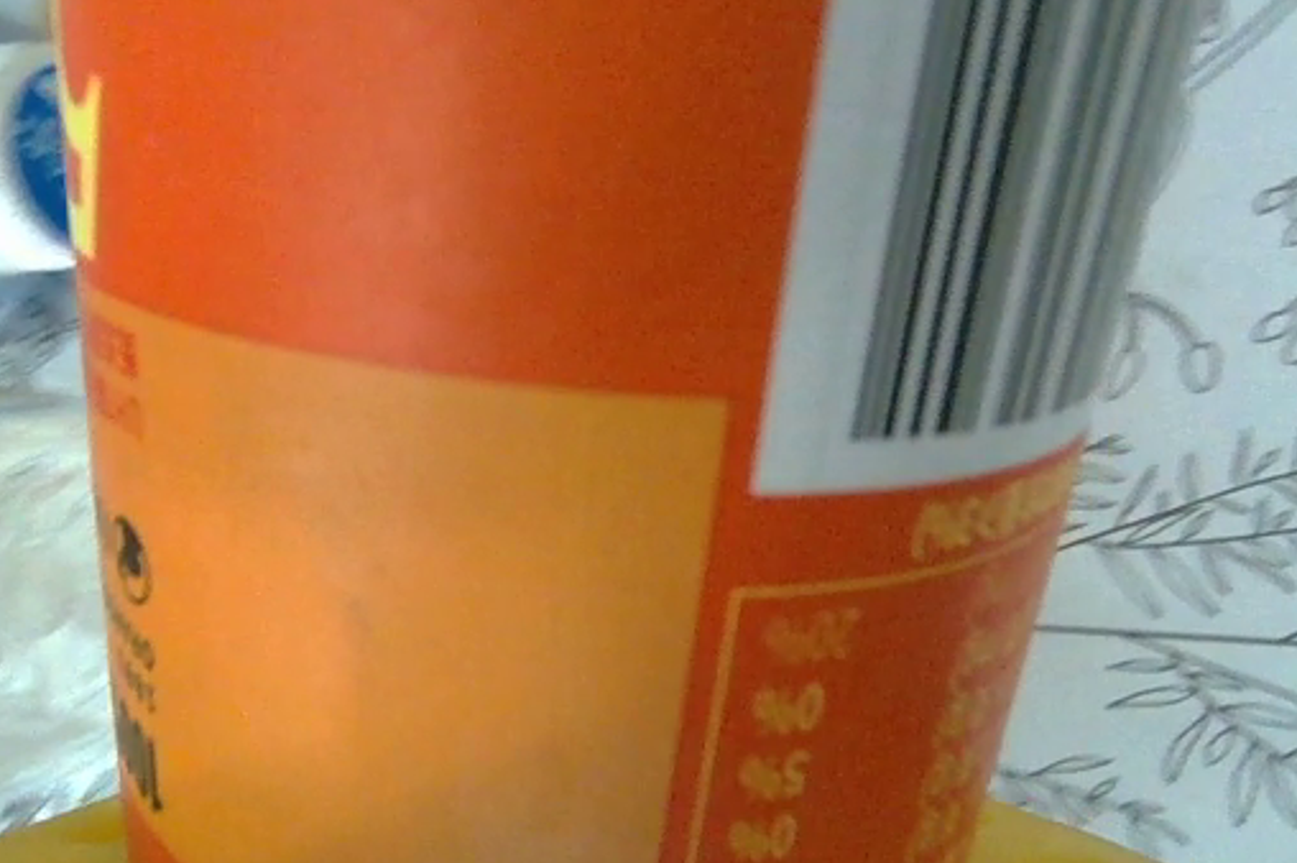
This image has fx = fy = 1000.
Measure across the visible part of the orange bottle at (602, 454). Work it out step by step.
True size ≈ 5.2 cm
Edge pixels: (93, 454), (1076, 454)
Size in the image = 1076 - 93 = 983 px
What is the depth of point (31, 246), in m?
0.13
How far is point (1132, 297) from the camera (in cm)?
11.3
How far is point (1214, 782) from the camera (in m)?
0.12
